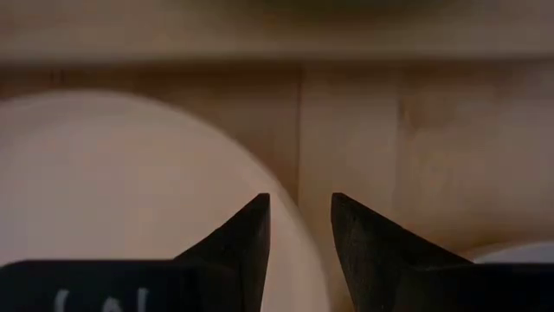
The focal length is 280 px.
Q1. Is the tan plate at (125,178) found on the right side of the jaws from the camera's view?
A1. No.

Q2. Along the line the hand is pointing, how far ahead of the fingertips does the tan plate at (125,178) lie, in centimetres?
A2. 1.5 cm.

